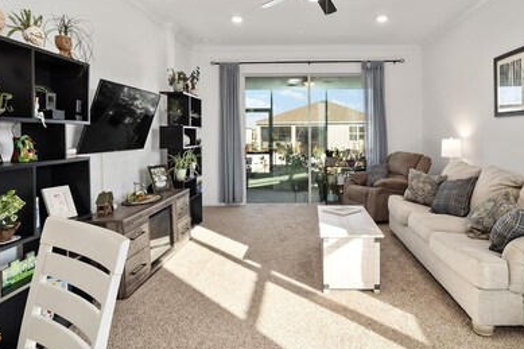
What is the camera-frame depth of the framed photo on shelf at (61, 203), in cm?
252.0
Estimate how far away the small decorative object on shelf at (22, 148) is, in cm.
213.5
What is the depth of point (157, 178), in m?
4.152
